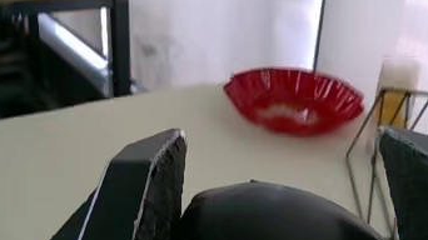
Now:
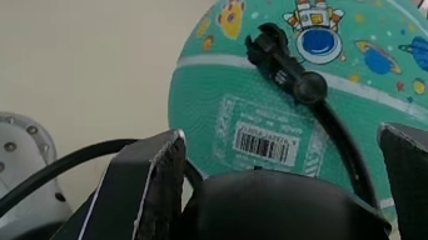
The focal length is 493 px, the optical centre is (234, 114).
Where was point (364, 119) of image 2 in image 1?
out of view
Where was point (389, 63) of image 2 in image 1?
out of view
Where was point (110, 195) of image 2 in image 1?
on the gripper
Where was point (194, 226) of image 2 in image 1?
on the gripper
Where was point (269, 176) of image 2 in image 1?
on the gripper
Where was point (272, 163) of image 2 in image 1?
out of view
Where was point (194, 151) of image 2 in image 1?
out of view
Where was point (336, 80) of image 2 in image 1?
out of view
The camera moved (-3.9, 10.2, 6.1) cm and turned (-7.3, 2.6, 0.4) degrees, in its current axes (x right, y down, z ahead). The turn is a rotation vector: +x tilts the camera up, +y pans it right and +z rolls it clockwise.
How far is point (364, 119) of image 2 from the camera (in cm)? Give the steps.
Match in image 1: out of view, so can't triangulate
Depth ≈ 23.0 cm
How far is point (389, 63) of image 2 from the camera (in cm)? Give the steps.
Match in image 1: out of view, so can't triangulate
Depth ≈ 24.0 cm
